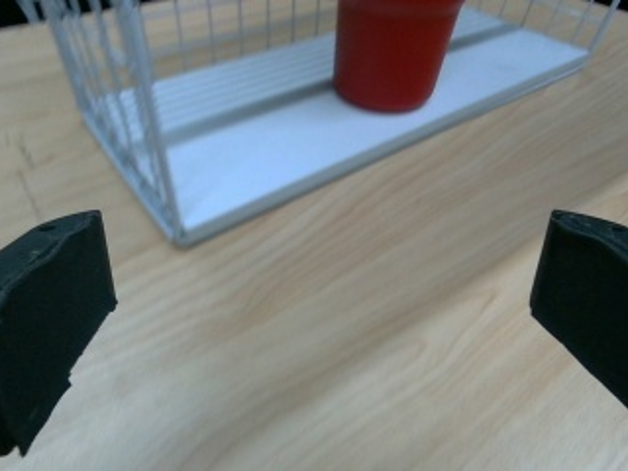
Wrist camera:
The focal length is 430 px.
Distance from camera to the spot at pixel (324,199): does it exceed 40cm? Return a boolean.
False

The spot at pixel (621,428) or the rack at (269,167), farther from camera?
The rack at (269,167).

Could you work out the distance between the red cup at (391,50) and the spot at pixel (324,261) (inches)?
5.4in.

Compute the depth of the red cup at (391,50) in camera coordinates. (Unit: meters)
0.256m.

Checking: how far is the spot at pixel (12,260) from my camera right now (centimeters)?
6.5cm.

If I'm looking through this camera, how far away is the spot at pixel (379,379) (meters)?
0.175m.

